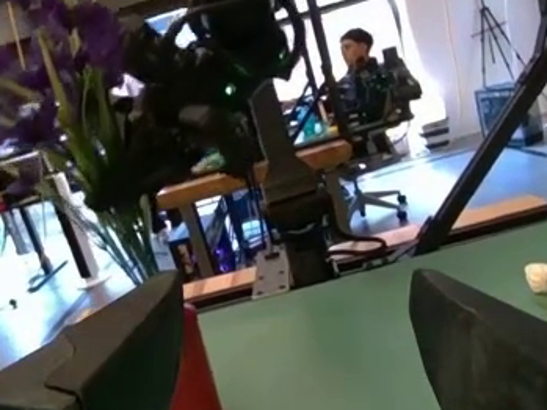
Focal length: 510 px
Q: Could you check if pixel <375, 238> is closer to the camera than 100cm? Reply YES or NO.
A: YES.
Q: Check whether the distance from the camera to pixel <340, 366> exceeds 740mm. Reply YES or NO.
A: NO.
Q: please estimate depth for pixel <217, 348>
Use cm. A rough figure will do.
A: It's roughly 58cm from the lens.
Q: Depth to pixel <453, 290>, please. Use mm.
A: Maybe 94mm.
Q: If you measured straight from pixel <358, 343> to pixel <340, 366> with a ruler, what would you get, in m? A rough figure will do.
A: Roughly 0.04m.
